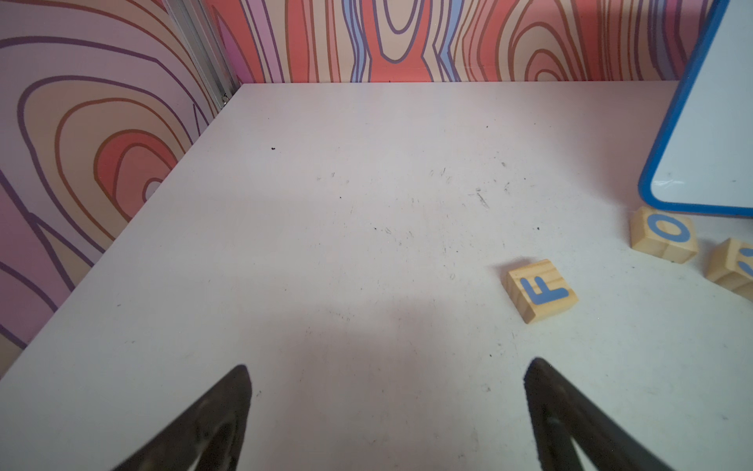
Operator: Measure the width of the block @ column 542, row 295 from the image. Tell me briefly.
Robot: I'd say 3.3 cm.
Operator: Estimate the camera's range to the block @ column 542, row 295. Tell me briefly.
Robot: 15.7 cm from the camera.
